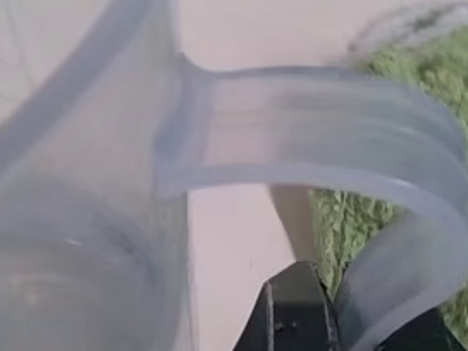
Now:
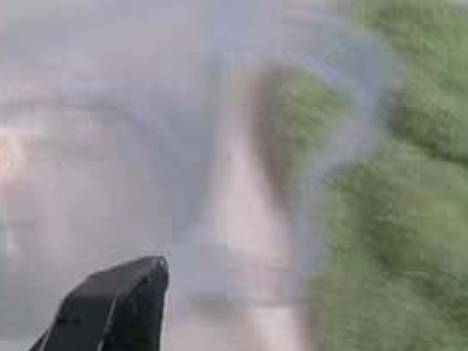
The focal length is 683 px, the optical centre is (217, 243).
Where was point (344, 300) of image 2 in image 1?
out of view
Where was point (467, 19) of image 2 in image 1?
out of view
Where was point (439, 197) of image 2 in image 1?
out of view
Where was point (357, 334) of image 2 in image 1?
out of view
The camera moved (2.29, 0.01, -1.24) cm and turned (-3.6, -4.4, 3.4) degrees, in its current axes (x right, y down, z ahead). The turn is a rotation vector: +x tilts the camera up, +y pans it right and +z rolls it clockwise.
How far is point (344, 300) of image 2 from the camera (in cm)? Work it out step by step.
In image 1: out of view, so can't triangulate
Estimated depth ~ 15.9 cm
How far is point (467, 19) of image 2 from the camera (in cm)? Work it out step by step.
In image 1: out of view, so can't triangulate
Estimated depth ~ 19.1 cm
